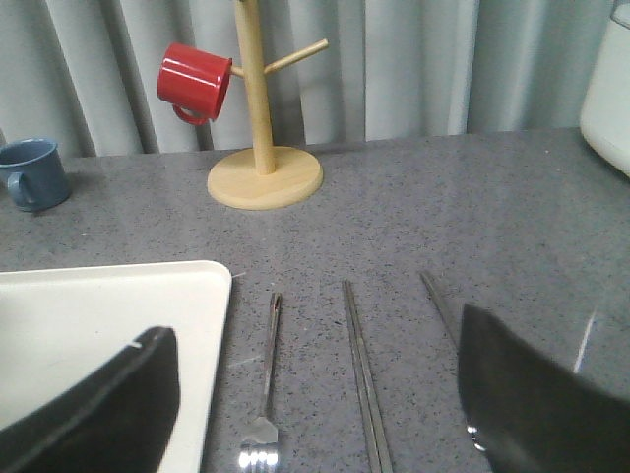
How far does the camera sit from the fork? No need to be exact. 33 cm
I need to line up with the fork. How far sideways? No need to be exact. 4 cm left
To aim the TCP right at the fork, is that up or down in the image? Down
